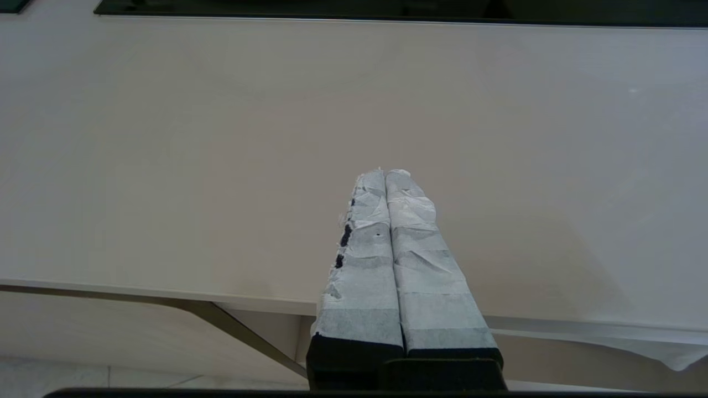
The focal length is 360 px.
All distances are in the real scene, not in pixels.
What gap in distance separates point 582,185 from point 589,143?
41mm

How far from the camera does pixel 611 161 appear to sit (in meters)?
0.27

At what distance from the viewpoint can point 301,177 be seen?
0.27 metres

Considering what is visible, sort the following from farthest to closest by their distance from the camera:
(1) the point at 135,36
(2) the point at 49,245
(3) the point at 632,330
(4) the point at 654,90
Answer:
(1) the point at 135,36
(4) the point at 654,90
(2) the point at 49,245
(3) the point at 632,330

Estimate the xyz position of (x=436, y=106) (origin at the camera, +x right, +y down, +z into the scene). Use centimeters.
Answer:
(6.8, -8.1, 29.7)

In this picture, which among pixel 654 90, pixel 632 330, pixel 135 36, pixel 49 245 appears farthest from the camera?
pixel 135 36

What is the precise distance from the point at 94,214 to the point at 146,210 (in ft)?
0.13

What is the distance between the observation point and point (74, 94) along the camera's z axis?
0.32 meters

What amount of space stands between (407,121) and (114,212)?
0.23 meters

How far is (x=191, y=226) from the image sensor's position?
9.81 inches

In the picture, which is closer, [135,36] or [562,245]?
[562,245]

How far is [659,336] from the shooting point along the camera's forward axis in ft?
0.68

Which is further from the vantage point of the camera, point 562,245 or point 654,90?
point 654,90

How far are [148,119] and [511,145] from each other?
0.30 metres

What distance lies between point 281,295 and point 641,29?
405 mm

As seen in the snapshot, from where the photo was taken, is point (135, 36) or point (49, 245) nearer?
point (49, 245)

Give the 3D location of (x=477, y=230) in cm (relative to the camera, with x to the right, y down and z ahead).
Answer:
(8.3, 1.8, 24.1)

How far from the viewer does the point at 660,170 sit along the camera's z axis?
259 millimetres

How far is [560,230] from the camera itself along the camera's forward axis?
0.785 ft

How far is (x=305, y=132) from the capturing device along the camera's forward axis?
288 mm

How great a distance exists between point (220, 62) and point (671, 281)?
38.5 centimetres

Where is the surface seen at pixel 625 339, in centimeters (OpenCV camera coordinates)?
(16.1, 8.1, 21.1)

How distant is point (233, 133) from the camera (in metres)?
0.29
